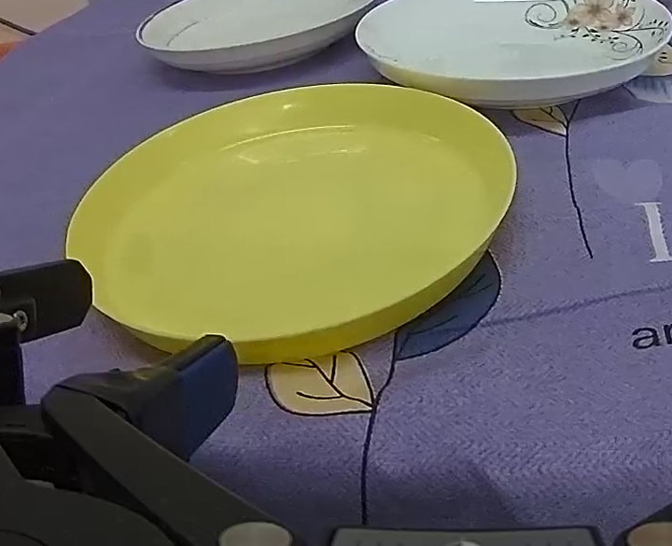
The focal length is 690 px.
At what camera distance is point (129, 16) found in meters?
0.601

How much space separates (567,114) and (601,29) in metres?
0.105

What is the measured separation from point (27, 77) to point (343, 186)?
0.350 m

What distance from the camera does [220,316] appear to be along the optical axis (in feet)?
0.788

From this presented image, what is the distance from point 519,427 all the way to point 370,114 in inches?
7.43

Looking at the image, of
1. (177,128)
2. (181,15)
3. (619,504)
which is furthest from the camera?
(181,15)

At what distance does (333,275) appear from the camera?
0.812 feet

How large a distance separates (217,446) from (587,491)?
0.102 meters

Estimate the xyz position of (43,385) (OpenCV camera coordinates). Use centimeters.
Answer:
(-10.5, 4.2, 23.1)

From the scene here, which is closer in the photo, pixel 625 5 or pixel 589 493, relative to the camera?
pixel 589 493

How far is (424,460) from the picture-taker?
0.591 feet

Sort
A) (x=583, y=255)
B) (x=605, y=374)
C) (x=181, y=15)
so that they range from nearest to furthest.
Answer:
1. (x=605, y=374)
2. (x=583, y=255)
3. (x=181, y=15)

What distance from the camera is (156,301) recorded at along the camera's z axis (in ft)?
0.829

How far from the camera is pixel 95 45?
54.4 cm

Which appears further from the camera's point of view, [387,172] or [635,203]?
[387,172]

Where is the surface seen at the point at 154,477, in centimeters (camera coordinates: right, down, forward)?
(-2.0, 2.2, 7.2)

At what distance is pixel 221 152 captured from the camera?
334 mm

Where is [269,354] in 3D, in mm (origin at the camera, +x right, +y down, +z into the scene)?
(-20, 24, 207)

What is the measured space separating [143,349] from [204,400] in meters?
0.128

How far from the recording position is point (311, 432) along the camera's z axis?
0.194 metres

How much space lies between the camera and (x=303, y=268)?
0.254 metres

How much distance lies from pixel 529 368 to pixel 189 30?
0.396m

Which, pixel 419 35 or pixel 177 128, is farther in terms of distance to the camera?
pixel 419 35
